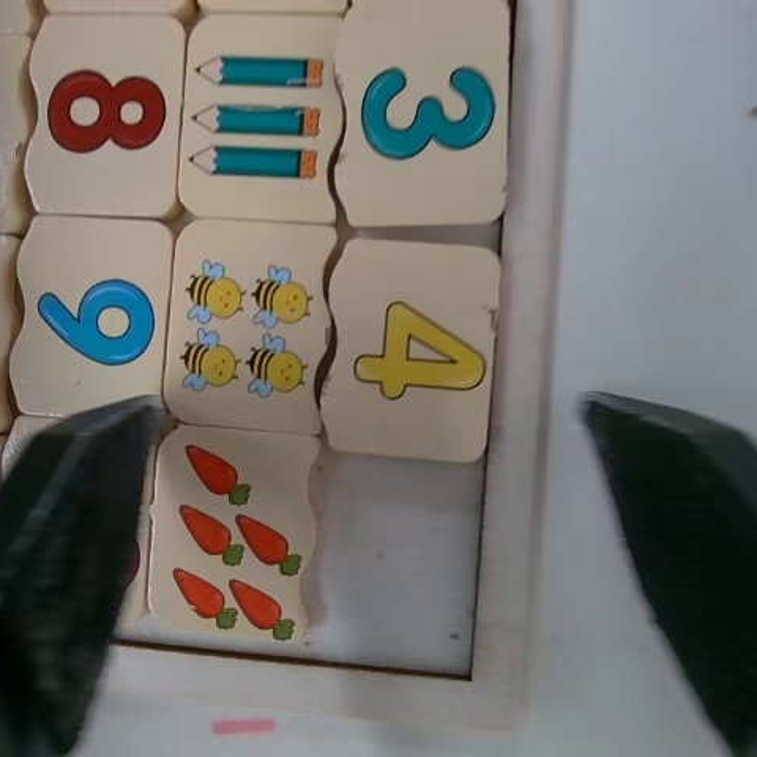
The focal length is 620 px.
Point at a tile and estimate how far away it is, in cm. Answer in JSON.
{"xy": [413, 306], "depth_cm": 10.1}
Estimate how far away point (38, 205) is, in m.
0.108
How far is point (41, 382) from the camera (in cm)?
10.8
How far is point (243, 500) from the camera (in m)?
0.105
